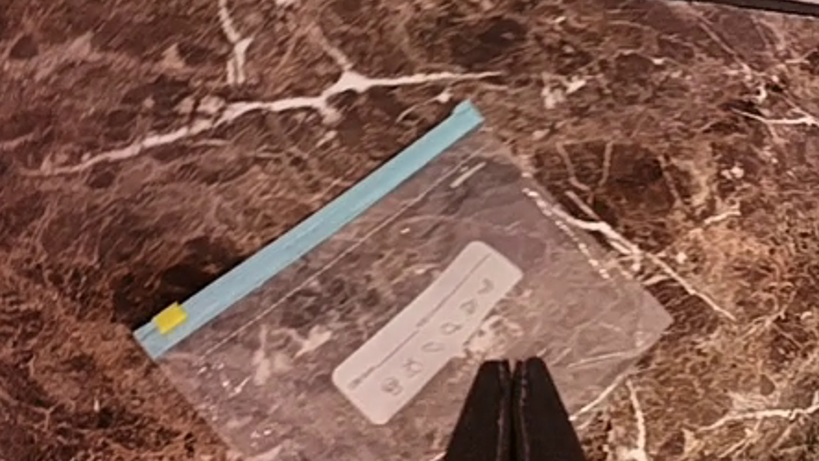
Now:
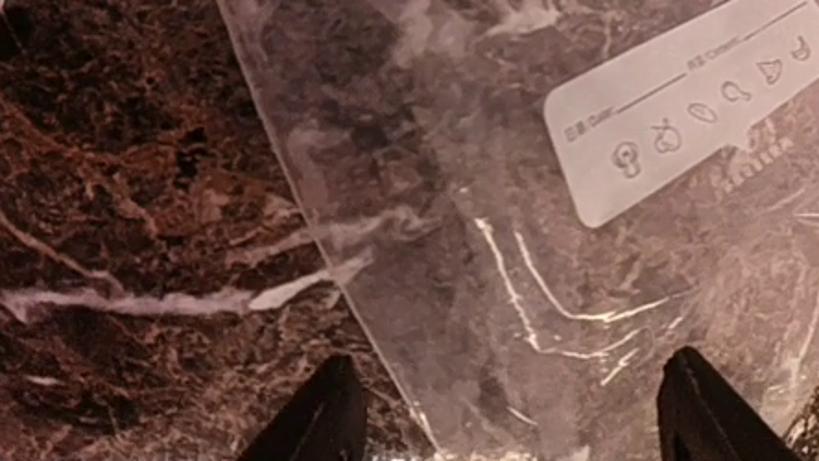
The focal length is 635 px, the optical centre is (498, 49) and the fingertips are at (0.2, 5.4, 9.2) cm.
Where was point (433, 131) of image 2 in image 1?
[287, 405]
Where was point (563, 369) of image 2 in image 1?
out of view
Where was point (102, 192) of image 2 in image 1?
out of view
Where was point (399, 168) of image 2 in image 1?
[278, 425]
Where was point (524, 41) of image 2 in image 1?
[316, 352]
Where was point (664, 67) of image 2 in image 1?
[401, 333]
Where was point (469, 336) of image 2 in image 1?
out of view
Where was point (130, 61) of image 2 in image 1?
[154, 415]
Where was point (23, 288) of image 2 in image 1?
out of view
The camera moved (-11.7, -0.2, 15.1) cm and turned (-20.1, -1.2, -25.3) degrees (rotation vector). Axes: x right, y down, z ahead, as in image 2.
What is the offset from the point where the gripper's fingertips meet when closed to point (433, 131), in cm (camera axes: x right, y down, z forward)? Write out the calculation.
In image 1: (287, 405)
Lens distortion: too large to triangulate
Estimated depth ≈ 13.1 cm
Right of the camera = (x - centre x) × depth / focal length = (433 - 498) × 13.1 / 635 = -1.3 cm
Down from the camera = (y - centre y) × depth / focal length = (131 - 49) × 13.1 / 635 = 1.7 cm
Offset = (right, down, depth) - fingertips = (-1.3, 1.7, 13.1) - (0.2, 5.4, 9.2) = (-1.5, -3.7, 3.9) cm
Would the fingertips close on that exact spot? no
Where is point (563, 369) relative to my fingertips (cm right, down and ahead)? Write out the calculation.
In image 1: out of view, so can't triangulate
Estimated depth ≈ 15.0 cm
Right of the camera ≈ 1.7 cm
Down from the camera ≈ 8.3 cm
Offset = (right, down, depth) - fingertips = (1.7, 8.3, 15.0) - (0.2, 5.4, 9.2) = (1.5, 2.9, 5.8) cm
Would the fingertips close on that exact spot? no
